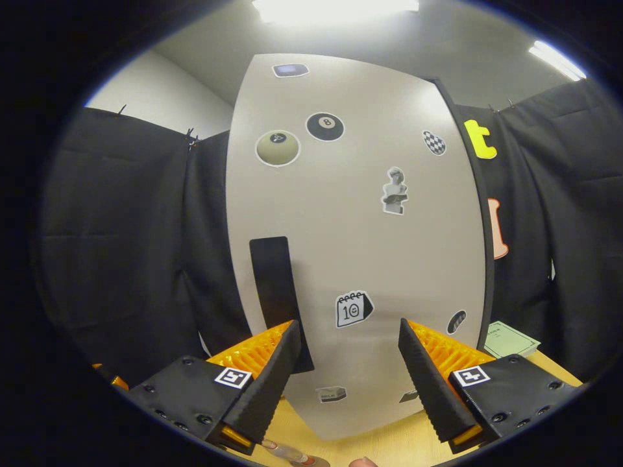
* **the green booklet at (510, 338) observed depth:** 33 cm.
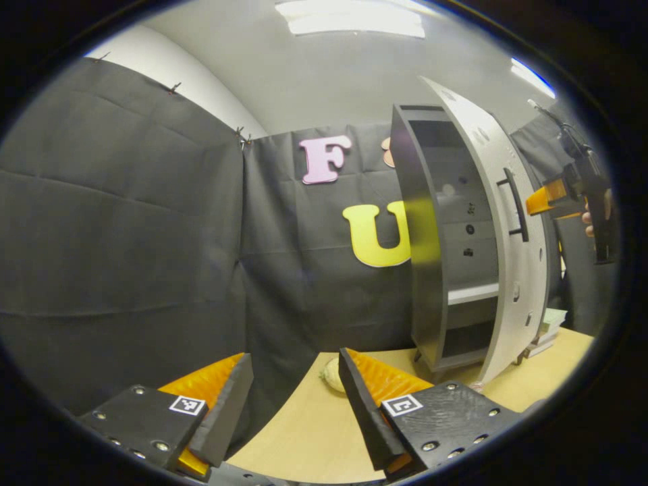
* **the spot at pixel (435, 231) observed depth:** 50 cm.
